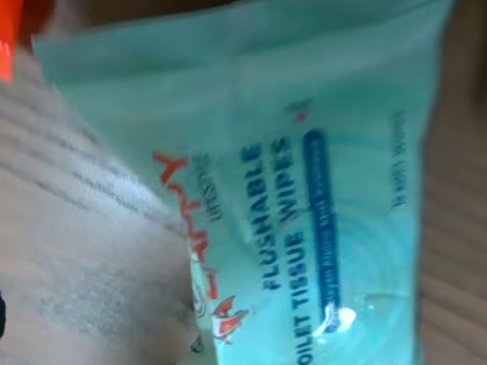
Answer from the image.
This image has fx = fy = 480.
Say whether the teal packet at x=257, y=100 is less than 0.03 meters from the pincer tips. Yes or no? No
